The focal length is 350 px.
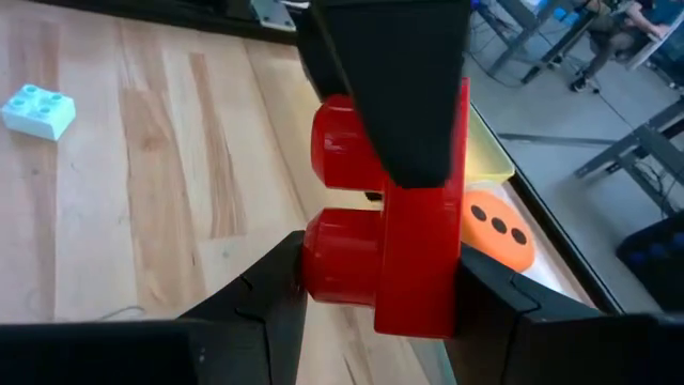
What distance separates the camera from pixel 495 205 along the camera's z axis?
0.32 meters

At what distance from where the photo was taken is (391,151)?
70 millimetres

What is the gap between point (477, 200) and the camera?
1.021ft

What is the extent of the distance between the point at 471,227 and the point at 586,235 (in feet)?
7.59

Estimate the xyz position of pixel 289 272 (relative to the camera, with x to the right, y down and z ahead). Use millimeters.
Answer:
(-11, 18, 76)

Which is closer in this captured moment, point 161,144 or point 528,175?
point 161,144

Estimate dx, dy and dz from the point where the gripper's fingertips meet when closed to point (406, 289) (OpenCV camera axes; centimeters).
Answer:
(0.5, 0.5, -2.6)

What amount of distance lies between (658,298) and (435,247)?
2696 mm

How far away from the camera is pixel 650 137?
2.20 meters

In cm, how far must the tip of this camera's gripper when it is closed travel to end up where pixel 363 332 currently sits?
20.1

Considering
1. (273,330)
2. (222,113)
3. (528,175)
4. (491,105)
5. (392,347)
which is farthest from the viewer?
(491,105)

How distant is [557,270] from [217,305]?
19.48 inches

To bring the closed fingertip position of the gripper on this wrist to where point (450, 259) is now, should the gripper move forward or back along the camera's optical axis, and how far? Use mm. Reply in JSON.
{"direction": "back", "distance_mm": 27}

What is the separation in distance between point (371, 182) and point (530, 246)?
270mm

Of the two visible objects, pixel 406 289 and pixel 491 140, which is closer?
pixel 406 289

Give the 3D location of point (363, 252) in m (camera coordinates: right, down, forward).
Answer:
(0.006, 0.016, 0.087)

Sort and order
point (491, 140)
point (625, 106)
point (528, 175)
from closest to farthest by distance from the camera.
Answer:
point (491, 140) < point (528, 175) < point (625, 106)

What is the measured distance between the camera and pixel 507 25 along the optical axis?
2.97 metres

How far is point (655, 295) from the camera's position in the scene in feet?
6.55

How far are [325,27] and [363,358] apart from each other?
0.866 feet

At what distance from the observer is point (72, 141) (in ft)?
0.89

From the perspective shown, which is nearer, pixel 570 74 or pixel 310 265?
pixel 310 265

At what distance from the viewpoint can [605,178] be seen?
2736mm

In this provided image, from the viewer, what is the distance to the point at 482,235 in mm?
283

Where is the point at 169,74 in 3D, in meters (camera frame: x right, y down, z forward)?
(-0.179, -0.120, 0.359)

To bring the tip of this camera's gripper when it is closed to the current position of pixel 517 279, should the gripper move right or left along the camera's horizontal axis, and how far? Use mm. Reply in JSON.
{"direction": "right", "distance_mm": 26}

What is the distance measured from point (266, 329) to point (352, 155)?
0.05 m
